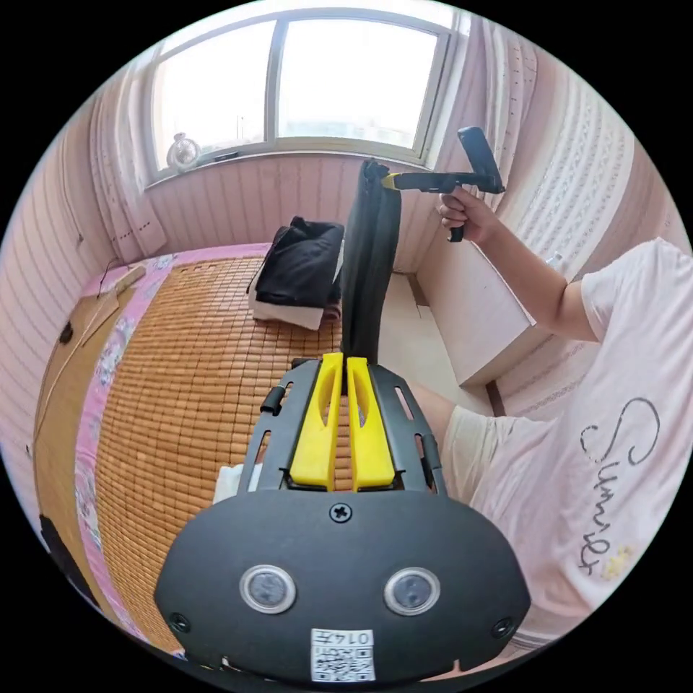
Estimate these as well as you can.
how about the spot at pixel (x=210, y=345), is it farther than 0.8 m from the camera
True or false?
False.

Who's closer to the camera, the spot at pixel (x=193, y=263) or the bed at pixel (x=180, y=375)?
The bed at pixel (x=180, y=375) is closer to the camera.

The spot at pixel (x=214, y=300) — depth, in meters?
0.713 m or so.

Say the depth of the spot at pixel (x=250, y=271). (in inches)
33.1 in or so.

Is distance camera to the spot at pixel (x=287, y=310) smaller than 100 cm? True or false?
True.

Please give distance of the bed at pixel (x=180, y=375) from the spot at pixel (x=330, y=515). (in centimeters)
Roughly 71.8 cm in a straight line.

